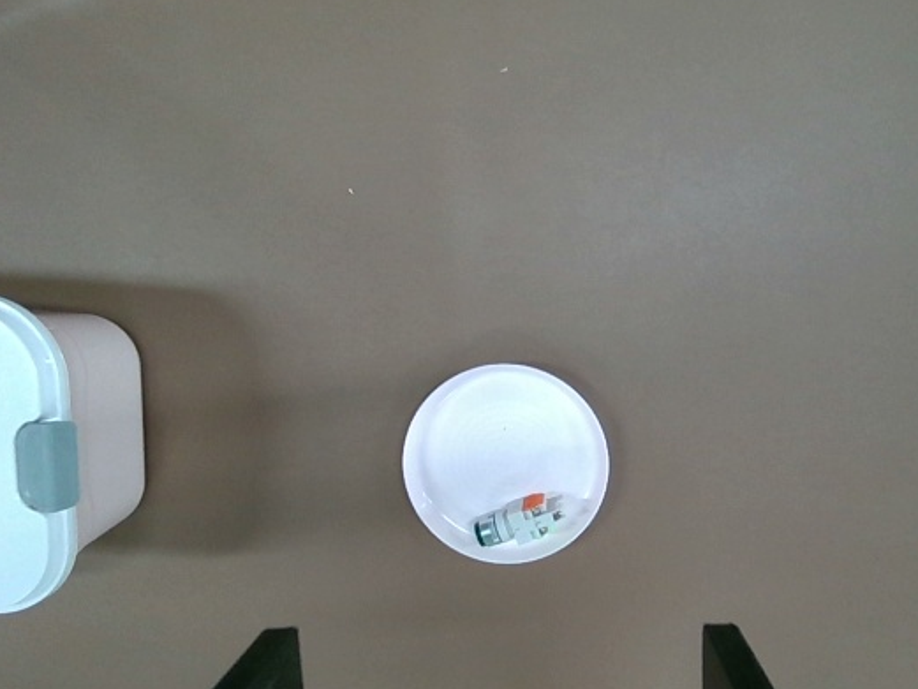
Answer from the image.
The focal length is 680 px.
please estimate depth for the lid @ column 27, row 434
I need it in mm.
467 millimeters
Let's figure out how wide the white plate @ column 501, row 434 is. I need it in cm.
18.2 centimeters
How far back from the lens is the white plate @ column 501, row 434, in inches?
24.1 inches
